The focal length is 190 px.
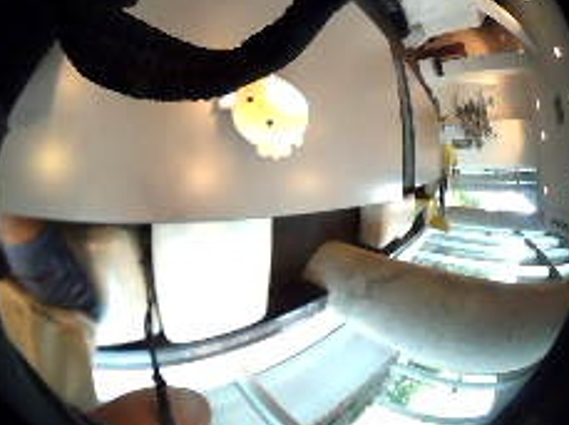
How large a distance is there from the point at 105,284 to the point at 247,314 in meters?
0.653

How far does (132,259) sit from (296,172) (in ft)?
2.110

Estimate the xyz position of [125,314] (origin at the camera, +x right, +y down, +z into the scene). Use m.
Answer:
(-0.617, 0.443, 0.536)

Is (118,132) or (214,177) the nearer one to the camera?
(118,132)

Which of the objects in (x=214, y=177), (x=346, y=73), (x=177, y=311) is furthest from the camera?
(x=177, y=311)

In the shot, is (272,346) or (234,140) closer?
(234,140)

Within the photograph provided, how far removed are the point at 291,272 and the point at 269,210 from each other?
1.026m

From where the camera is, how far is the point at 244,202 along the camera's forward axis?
14.30 inches

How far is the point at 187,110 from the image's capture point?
252 millimetres

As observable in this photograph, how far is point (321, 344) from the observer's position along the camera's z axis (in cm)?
136.3

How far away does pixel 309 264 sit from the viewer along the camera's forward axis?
1.393m

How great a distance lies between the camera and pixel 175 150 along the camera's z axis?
25.8cm

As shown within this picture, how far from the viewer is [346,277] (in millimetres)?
1184

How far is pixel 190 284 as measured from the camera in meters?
0.658

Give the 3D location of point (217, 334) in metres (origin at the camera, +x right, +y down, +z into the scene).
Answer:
(-0.307, 0.617, 0.804)

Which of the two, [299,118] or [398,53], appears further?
[398,53]

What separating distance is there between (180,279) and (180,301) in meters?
0.114

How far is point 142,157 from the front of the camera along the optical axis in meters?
0.228

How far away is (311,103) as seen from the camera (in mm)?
411

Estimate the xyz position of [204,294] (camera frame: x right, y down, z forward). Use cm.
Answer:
(-31.7, 35.1, 70.6)

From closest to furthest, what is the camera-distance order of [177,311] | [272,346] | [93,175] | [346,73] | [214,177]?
1. [93,175]
2. [214,177]
3. [346,73]
4. [177,311]
5. [272,346]

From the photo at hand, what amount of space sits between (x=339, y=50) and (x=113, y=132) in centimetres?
62.1

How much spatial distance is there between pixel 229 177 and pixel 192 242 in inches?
16.05
